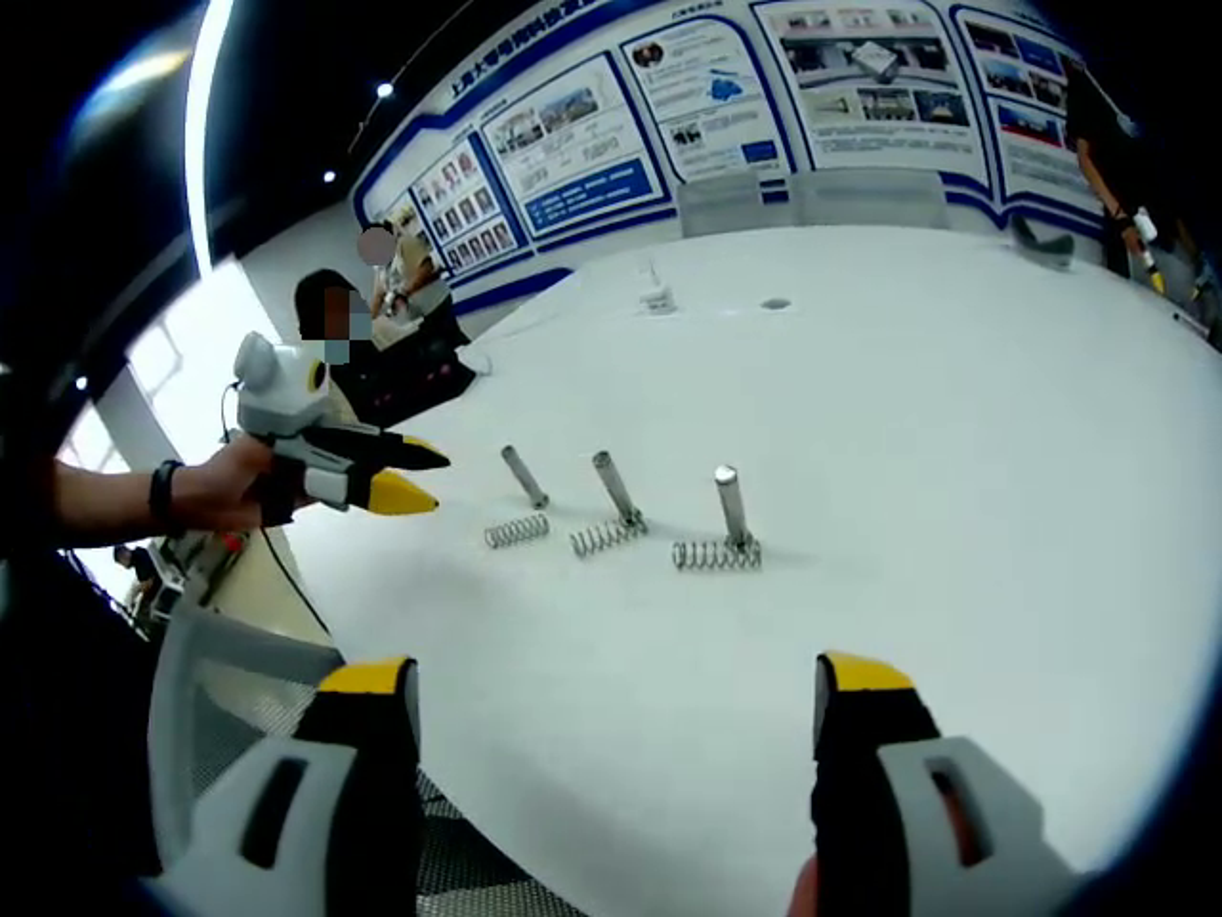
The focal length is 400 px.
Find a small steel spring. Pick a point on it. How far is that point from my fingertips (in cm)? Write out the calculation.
Where the fingertips would meet: pixel (630, 657), depth ≈ 12.5 cm
Small steel spring: pixel (600, 535), depth ≈ 27.4 cm
Forward = object depth − fingertip depth = 27.4 − 12.5 = 14.9 cm
Right of the fingertips ≈ -1.6 cm
Down from the fingertips ≈ -1.9 cm
Distance = √(forward² + right² + down²) = √(14.9² + (-1.6)² + (-1.9)²) = 15.1 cm
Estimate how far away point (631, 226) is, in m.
2.184
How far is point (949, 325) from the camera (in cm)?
31.2
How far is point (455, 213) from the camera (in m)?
2.711
